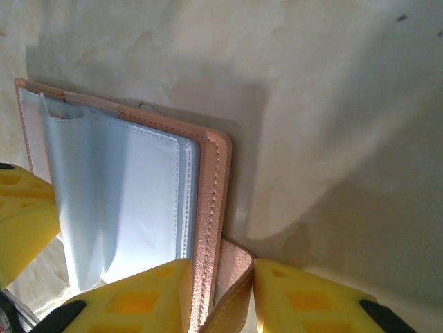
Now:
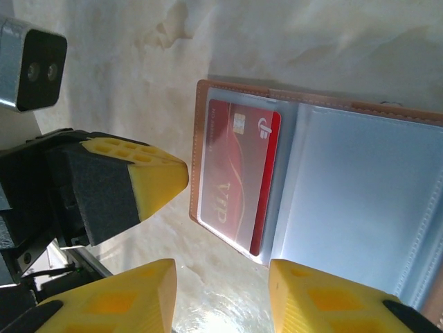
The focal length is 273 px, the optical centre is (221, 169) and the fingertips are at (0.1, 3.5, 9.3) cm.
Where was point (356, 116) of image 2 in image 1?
[120, 121]
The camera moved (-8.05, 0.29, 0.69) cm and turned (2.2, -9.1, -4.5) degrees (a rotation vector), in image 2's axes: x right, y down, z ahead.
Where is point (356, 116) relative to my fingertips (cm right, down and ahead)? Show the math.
Match in image 1: (120, 121)
Lens distortion: small
With the camera's turn undone = (120, 121) rotated by (-2.2, 9.1, 4.5) degrees = (171, 128)
Shift in x = 171 - 356 = -185 px
Pixels from centre = 171 - 221 = -50 px
Depth = (focal length · move right - pixels from centre · move ahead) / shift = (273 · (-8.05) - (-50) · 0.69) / (-185) = (-2197.65 - (-34.5)) / (-185) = -2163.15 / (-185) = 11.7 cm
Right of the camera = (x - centre x) · depth / focal length = (356 - 221) · 11.7 / 273 = 5.8 cm
Down from the camera = (y - centre y) · depth / focal length = (116 - 169) · 11.7 / 273 = -2.3 cm
From the fingertips = (right, down, depth) - fingertips = (5.8, -2.3, 11.7) - (0.1, 3.5, 9.3) = (5.7, -5.8, 2.4) cm
Between the fingers? no
